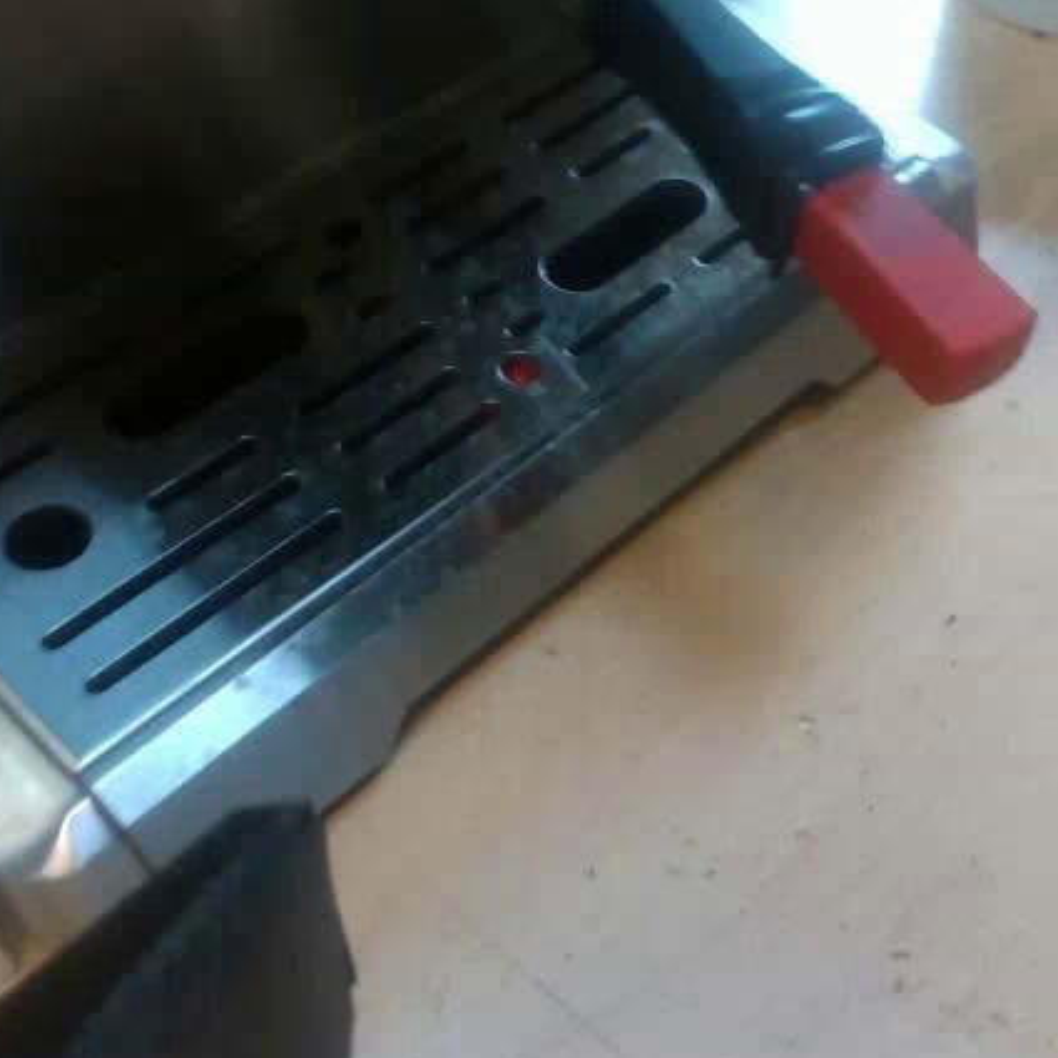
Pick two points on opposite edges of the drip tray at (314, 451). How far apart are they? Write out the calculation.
Physical size ≈ 13.0 cm
Edge pixels: (202, 241), (513, 620)
Size in pixels = √((513 - 202)² + (620 - 241)²) = 490 px
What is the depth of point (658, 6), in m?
0.310
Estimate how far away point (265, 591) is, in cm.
33.4
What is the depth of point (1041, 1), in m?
0.558
